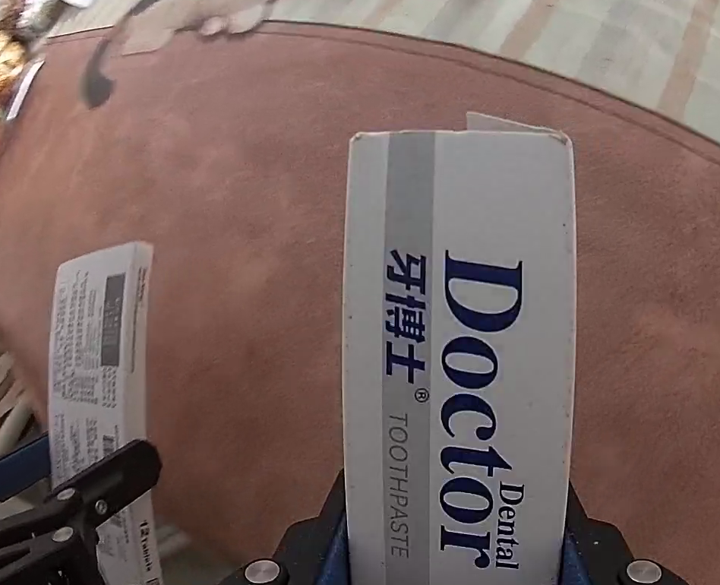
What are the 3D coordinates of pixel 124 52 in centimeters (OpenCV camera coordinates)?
(-23.2, -23.1, 36.1)

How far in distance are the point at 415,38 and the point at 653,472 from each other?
0.818 feet

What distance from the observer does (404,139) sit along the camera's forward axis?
0.307ft

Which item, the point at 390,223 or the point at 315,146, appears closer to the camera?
the point at 390,223

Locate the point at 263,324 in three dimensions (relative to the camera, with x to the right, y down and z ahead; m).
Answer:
(-0.047, 0.014, 0.221)

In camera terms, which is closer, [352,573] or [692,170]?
[352,573]

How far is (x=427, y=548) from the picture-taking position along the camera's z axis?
0.09m

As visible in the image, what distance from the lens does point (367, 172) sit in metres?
0.10

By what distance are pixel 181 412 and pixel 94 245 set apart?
0.15 meters

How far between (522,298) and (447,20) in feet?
0.71

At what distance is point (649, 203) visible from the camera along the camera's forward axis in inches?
6.75

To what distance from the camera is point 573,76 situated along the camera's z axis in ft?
0.66

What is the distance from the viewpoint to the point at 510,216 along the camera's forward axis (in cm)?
8.8

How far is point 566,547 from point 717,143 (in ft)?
0.65

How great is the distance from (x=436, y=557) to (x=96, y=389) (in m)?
0.16

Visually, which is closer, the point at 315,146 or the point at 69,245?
the point at 315,146

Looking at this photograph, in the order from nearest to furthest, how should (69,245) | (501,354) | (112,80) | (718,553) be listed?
(501,354), (718,553), (69,245), (112,80)

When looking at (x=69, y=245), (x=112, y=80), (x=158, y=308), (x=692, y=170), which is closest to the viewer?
(x=692, y=170)

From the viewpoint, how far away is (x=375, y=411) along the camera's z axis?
90 mm

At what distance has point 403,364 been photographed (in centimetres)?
9.0

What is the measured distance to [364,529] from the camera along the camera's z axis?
0.09 meters

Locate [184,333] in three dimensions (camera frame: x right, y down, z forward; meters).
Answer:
(-0.095, 0.019, 0.238)

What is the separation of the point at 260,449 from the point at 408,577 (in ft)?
0.44
